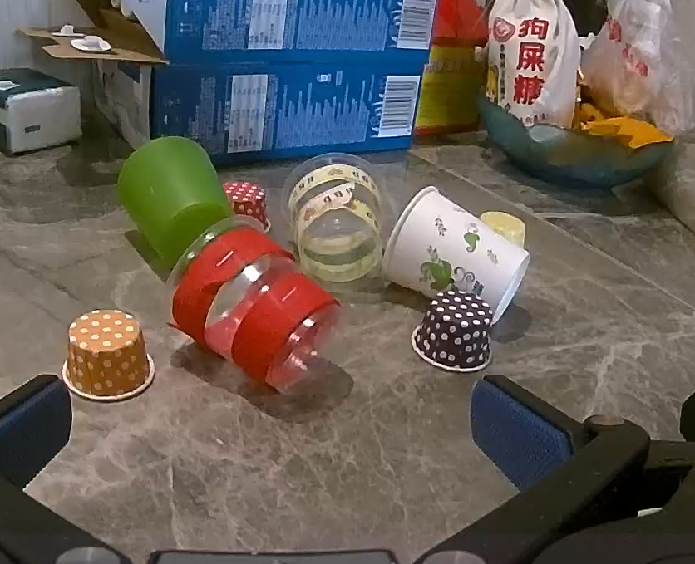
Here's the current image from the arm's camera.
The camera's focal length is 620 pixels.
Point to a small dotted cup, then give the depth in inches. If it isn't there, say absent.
<455, 330>, 13.6 inches
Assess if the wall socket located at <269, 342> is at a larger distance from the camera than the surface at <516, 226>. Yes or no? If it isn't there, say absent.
absent
